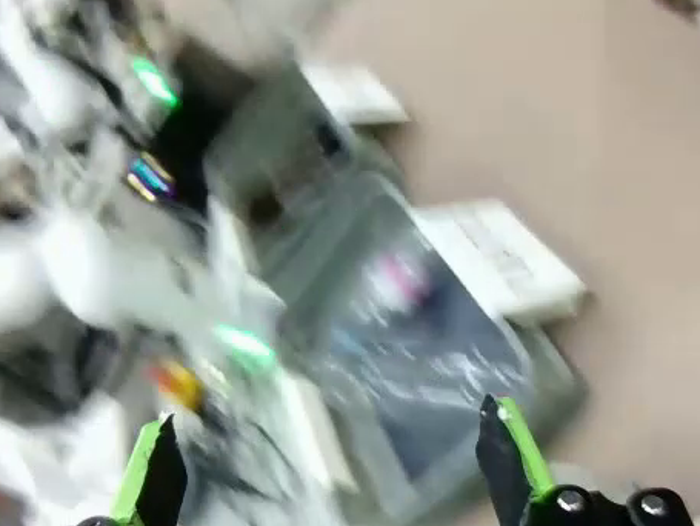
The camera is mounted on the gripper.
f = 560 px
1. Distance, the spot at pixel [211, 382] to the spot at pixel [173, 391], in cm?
10.7 centimetres
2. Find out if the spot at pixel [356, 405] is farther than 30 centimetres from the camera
Yes
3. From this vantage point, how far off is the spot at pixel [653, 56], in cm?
49.0 centimetres
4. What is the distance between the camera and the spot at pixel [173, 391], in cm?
96.3 centimetres
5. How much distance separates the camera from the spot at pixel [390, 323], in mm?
600 millimetres
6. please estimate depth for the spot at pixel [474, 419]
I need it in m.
0.496 metres
